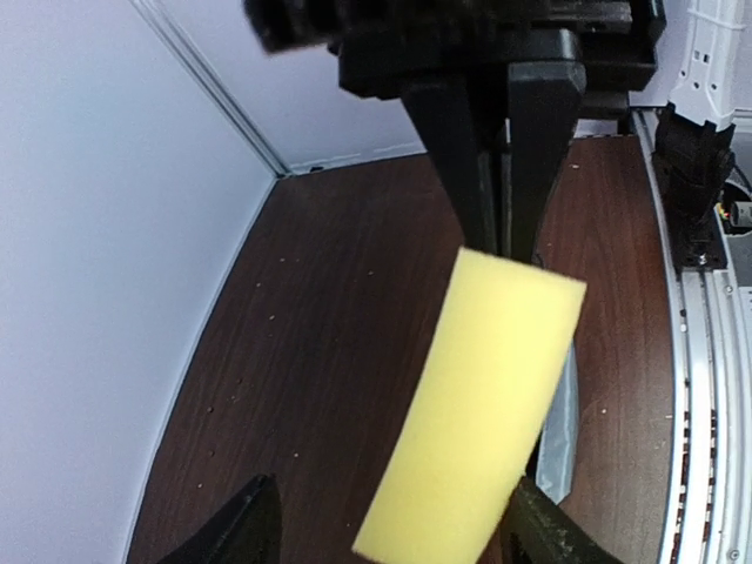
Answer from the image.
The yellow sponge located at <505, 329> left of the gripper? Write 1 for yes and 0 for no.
0

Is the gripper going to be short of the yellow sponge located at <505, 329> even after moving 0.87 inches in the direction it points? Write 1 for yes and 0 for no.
0

